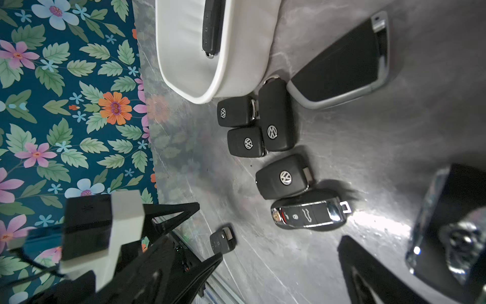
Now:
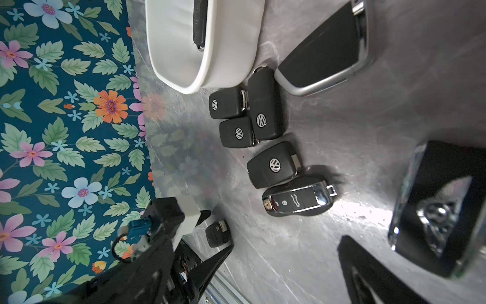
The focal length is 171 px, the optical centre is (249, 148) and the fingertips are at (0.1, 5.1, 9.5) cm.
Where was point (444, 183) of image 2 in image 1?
[469, 210]
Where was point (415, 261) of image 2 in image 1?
[436, 287]
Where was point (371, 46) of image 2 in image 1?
[392, 64]
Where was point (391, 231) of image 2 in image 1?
[409, 252]
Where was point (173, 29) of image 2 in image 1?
[183, 35]
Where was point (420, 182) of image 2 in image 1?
[442, 206]
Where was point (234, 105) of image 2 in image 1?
[244, 114]
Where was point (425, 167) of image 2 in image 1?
[448, 192]
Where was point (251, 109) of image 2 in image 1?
[261, 119]
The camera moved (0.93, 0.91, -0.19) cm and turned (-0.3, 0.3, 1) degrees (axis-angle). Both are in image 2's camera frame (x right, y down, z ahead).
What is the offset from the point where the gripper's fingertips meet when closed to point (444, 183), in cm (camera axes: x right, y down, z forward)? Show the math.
Match in image 1: (469, 210)
Lens distortion: small
With the camera's turn undone = (469, 210) rotated by (0.3, -0.3, -1) degrees = (467, 205)
Parallax in x = 467 − 444 = 23 px
Pixels from centre = 467 − 249 = 218 px
Depth = (focal length × move right − pixels from centre × move ahead) / parallax = (171 × 0.93 − 218 × (-0.19)) / 23 = (159.03 − (-41.42)) / 23 = 200.45 / 23 = 8.7 cm
Right of the camera = (x − centre x) × depth / focal length = (444 − 249) × 8.7 / 171 = 9.9 cm
Down from the camera = (y − centre y) × depth / focal length = (183 − 148) × 8.7 / 171 = 1.8 cm
Offset = (right, down, depth) − fingertips = (9.9, 1.8, 8.7) − (0.1, 5.1, 9.5) = (9.8, -3.3, -0.8) cm
Would the fingertips close on that exact spot? no
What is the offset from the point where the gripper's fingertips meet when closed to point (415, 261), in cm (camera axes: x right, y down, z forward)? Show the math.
Match in image 1: (436, 287)
Lens distortion: small
With the camera's turn undone = (436, 287) rotated by (0.3, -0.3, -1) degrees = (436, 281)
Parallax in x = 436 − 415 = 21 px
Pixels from centre = 436 − 249 = 187 px
Depth = (focal length × move right − pixels from centre × move ahead) / parallax = (171 × 0.93 − 187 × (-0.19)) / 21 = (159.03 − (-35.53)) / 21 = 194.56 / 21 = 9.3 cm
Right of the camera ≈ 9.1 cm
Down from the camera ≈ 5.7 cm
Offset = (right, down, depth) − fingertips = (9.1, 5.7, 9.3) − (0.1, 5.1, 9.5) = (9.0, 0.6, -0.2) cm
Would the fingertips close on that exact spot? no
